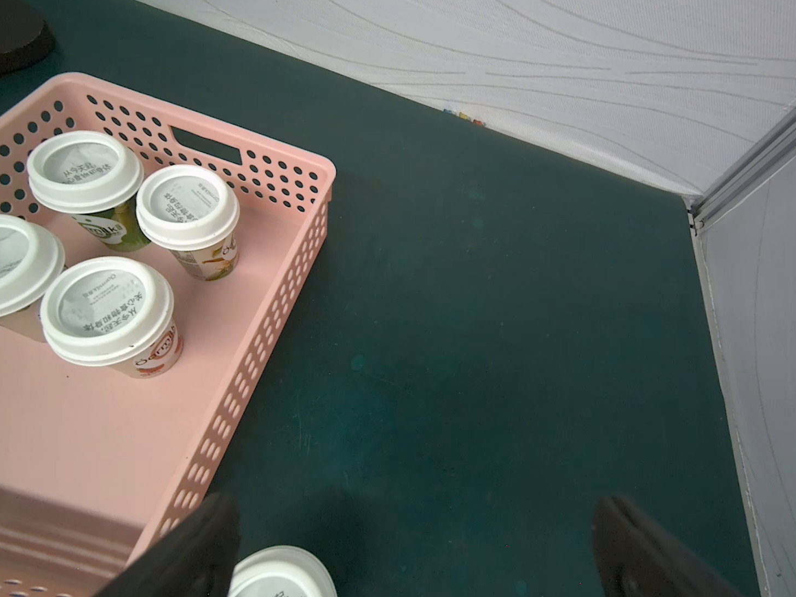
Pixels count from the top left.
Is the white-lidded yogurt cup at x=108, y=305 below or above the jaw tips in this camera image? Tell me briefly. In the camera image, the white-lidded yogurt cup at x=108, y=305 is above the jaw tips.
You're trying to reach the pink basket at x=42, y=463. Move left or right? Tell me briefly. Easy: left.
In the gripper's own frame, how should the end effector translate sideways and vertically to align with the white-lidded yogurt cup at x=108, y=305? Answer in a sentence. Shift 207 millimetres left and 23 millimetres down.
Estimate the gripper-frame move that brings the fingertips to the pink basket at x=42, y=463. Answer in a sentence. Shift 263 millimetres left, 122 millimetres down and 126 millimetres forward.
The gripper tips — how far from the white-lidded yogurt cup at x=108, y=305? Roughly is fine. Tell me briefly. 265 millimetres, roughly.
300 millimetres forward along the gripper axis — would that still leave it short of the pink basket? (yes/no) no
